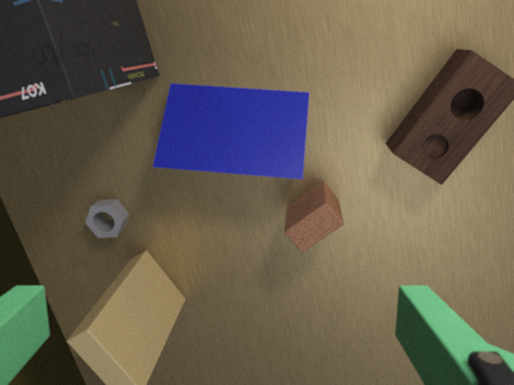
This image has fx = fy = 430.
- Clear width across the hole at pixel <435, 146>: 20 mm
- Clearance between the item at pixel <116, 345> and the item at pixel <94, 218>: 29 mm
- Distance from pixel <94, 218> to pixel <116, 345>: 129 mm
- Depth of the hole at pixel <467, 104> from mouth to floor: 20 mm
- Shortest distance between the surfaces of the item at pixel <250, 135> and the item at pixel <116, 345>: 106 mm
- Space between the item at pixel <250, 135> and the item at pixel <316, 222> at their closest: 25 mm
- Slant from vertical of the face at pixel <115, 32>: 0°
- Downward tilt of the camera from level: 69°
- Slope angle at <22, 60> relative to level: 0°
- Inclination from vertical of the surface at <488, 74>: 90°
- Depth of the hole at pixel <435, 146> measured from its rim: 6 mm
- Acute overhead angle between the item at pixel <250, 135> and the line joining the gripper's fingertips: 3°
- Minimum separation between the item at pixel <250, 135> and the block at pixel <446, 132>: 68 mm
